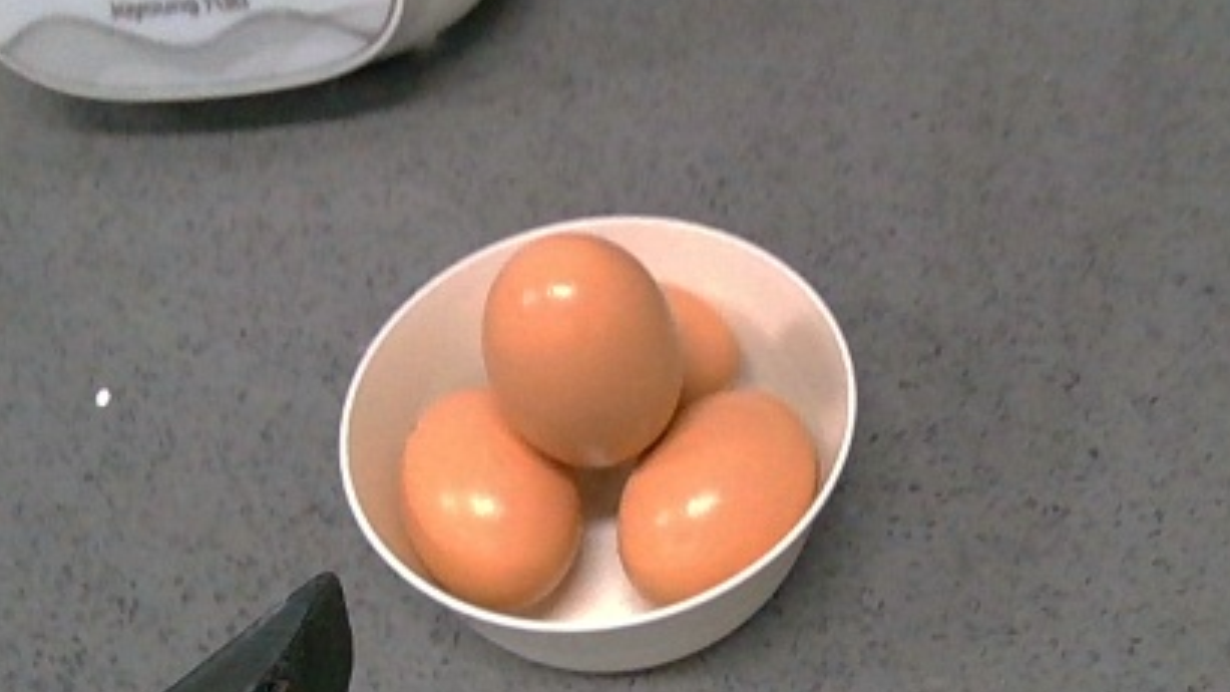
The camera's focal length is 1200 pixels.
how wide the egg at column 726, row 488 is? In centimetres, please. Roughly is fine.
3cm.
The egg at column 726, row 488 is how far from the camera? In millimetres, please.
263mm.
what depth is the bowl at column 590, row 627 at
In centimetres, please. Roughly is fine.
24cm.
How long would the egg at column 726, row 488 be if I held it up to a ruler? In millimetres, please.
54mm.
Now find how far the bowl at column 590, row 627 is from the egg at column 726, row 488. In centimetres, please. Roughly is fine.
4cm.
